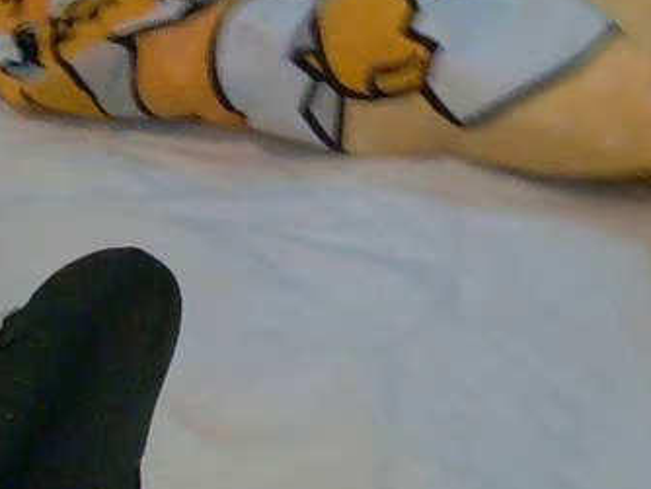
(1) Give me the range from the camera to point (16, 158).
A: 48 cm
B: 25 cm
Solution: A: 48 cm
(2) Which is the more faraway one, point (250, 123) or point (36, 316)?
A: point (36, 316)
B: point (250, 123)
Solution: B: point (250, 123)
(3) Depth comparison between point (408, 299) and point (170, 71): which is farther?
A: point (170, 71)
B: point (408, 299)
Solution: A: point (170, 71)
